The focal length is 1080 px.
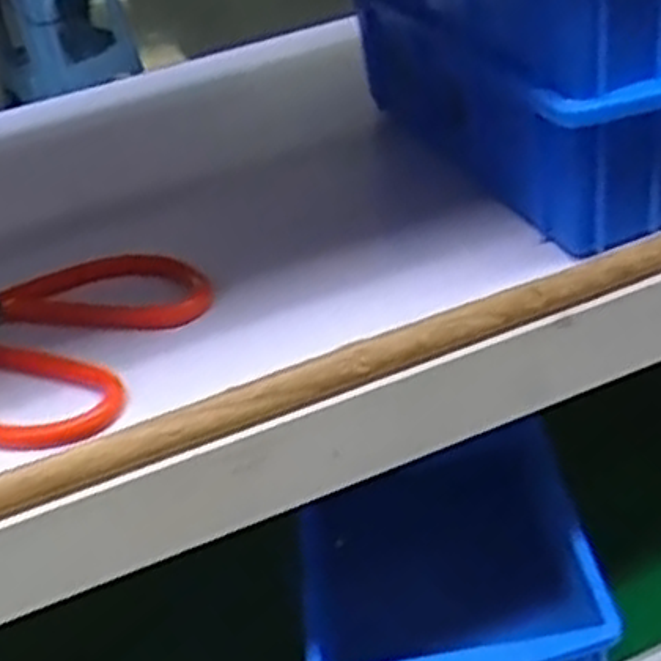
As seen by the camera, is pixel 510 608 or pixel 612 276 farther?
pixel 510 608

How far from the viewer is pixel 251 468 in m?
0.627

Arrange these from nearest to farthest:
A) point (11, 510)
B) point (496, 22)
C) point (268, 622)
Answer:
point (11, 510) < point (496, 22) < point (268, 622)

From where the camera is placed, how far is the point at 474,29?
0.392 m

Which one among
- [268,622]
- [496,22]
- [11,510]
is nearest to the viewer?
[11,510]

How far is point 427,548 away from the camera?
61.6 centimetres

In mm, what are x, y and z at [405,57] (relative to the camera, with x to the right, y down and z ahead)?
(32, -117, 459)

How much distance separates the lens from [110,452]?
342mm

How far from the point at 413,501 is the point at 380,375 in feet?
0.854

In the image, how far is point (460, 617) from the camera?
61.5 cm

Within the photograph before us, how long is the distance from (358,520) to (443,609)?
0.069 metres

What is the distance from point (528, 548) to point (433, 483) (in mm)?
62

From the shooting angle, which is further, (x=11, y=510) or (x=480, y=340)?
(x=480, y=340)

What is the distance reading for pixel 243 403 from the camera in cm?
35.3

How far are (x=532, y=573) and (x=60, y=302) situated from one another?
31.5cm

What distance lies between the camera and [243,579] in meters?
0.592

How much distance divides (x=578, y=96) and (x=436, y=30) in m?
0.095

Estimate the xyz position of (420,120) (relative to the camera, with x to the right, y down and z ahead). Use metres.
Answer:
(0.040, -0.093, 0.475)

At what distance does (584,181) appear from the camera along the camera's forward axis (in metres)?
0.370

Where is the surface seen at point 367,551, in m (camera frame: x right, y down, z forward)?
(0.022, 0.127, 0.632)

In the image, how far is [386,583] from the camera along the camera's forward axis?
2.052 ft

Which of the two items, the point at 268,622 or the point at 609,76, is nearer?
the point at 609,76

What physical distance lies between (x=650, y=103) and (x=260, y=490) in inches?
13.78
